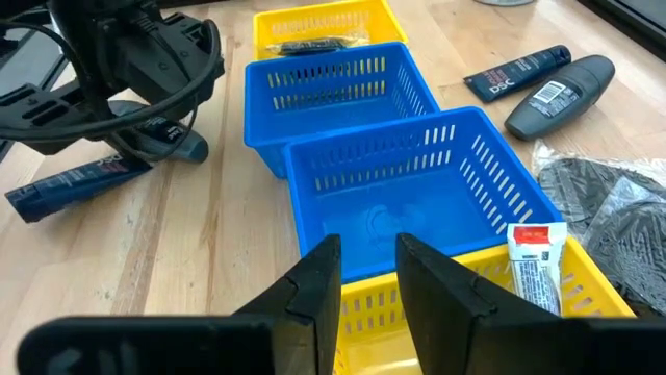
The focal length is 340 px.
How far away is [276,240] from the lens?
262mm

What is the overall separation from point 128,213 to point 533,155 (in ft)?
1.178

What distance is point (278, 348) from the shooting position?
1.40 inches

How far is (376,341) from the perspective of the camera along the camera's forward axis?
0.680 feet

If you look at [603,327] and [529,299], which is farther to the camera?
[529,299]

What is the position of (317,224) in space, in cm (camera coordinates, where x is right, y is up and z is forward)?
(-1.3, -2.7, 25.7)

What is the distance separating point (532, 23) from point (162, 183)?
49.1cm

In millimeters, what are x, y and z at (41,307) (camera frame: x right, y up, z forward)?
(-211, -85, 240)

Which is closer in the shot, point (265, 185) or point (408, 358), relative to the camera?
point (408, 358)

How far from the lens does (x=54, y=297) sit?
243 mm

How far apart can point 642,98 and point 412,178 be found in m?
0.261

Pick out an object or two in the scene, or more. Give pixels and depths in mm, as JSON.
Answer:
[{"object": "white tube", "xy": [536, 265], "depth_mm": 173}]

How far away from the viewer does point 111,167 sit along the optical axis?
30.1 cm

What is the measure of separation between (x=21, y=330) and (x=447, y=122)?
0.338m

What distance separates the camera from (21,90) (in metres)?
0.230

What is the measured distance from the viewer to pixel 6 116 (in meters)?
0.213

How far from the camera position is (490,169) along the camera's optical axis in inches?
9.57

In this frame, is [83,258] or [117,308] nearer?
[117,308]
